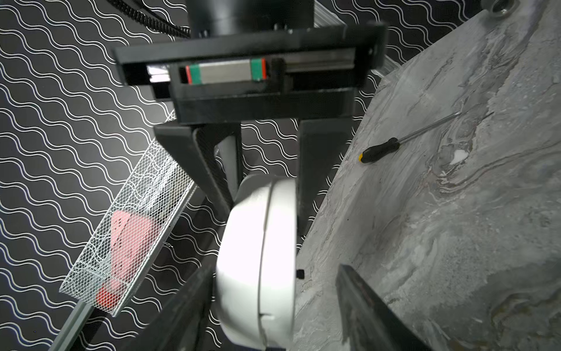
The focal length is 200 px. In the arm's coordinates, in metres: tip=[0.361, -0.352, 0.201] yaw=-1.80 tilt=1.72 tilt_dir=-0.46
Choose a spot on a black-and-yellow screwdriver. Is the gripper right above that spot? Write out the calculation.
Black-and-yellow screwdriver: pixel (379, 149)
Where the gripper would land: (276, 277)
Offset right in the image ~ 0.132 m
Offset up in the image ~ 0.304 m
Image right, in the arm's axes = (cos(yaw), sin(yaw)) = (cos(-1.80), sin(-1.80)) = (-0.227, -0.974)
Image up, in the arm's axes = (-sin(yaw), cos(yaw)) = (0.974, -0.227)
Move = offset right * image right + offset up * image up = 0.132 * (-0.227, -0.974) + 0.304 * (0.974, -0.227) = (0.266, -0.198) m
Target = tip + move = (0.361, -0.352) + (0.266, -0.198) = (0.627, -0.550) m
Distance to move = sqrt(0.266**2 + (-0.198)**2) = 0.332 m
Lined up (within 0.02 m)? 0.332 >= 0.02, so no
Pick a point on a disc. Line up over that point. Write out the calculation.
Disc: pixel (258, 257)
Where the gripper would land: (276, 277)
Offset right in the image ~ 0.003 m
Offset up in the image ~ -0.001 m
Image right, in the arm's axes = (cos(yaw), sin(yaw)) = (cos(-1.80), sin(-1.80)) = (-0.227, -0.974)
Image up, in the arm's axes = (-sin(yaw), cos(yaw)) = (0.974, -0.227)
Move = offset right * image right + offset up * image up = 0.003 * (-0.227, -0.974) + (-0.001) * (0.974, -0.227) = (-0.002, -0.003) m
Target = tip + move = (0.361, -0.352) + (-0.002, -0.003) = (0.359, -0.355) m
Distance to move = sqrt((-0.002)**2 + (-0.003)**2) = 0.004 m
Lined up before the move (within 0.02 m)? 0.004 < 0.02, so yes
